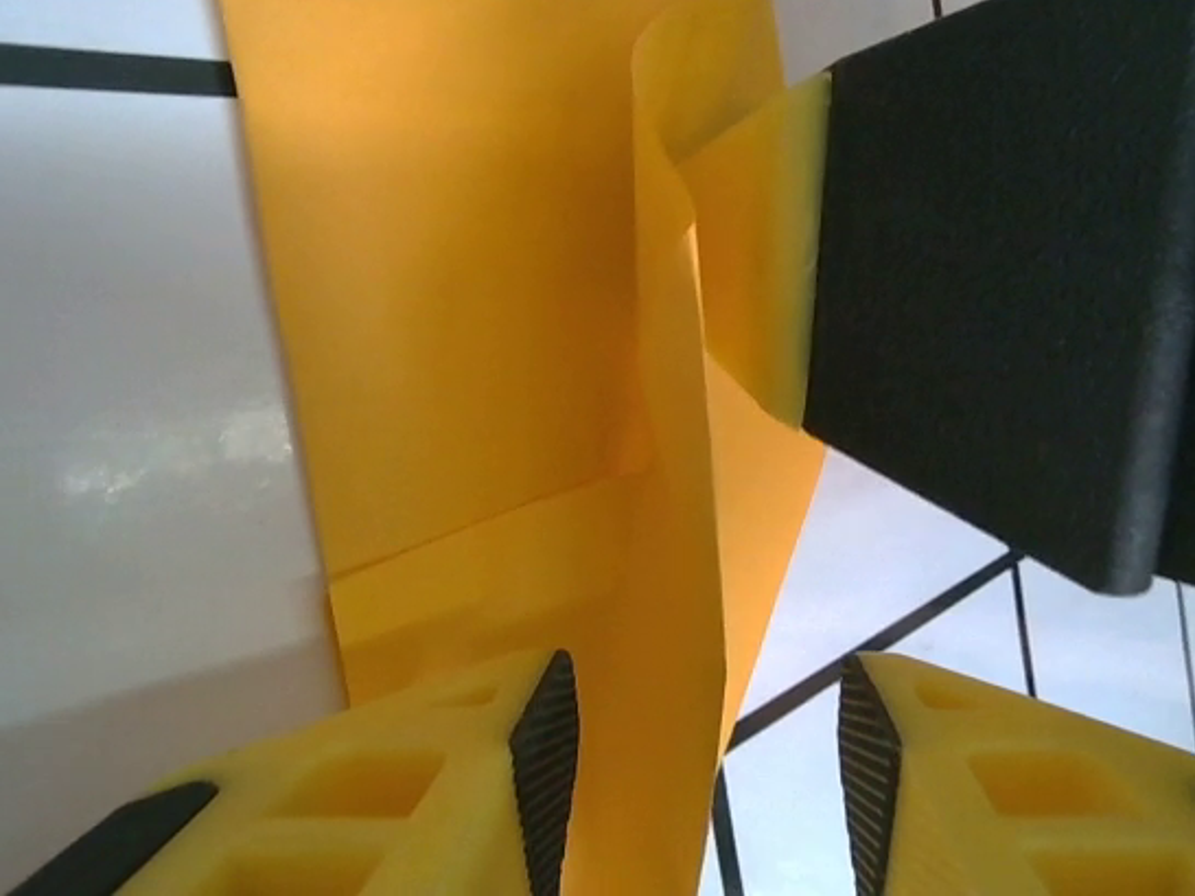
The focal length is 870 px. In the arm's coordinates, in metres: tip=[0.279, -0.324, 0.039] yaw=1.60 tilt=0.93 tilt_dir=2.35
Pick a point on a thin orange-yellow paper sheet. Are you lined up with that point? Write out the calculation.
Thin orange-yellow paper sheet: pixel (493, 42)
Where the gripper would land if lowered vertically: (548, 650)
Offset right in the picture ≈ -0.012 m
Offset up in the picture ≈ 0.080 m
Picture right, in the arm's axes = (cos(yaw), sin(yaw)) = (cos(1.60), sin(1.60)) = (-0.029, 1.000)
Picture up, in the arm's axes = (-sin(yaw), cos(yaw)) = (-1.000, -0.029)
Move = offset right × picture right + offset up × picture up = -0.012 × (-0.029, 1.000) + 0.080 × (-1.000, -0.029) = (-0.080, -0.014) m
New position = tip + move = (0.279, -0.324) + (-0.080, -0.014) = (0.199, -0.338) m
Distance to move = √((-0.080)² + (-0.014)²) = 0.081 m
Lined up (within 0.02 m)? 0.081 ≥ 0.02, so no
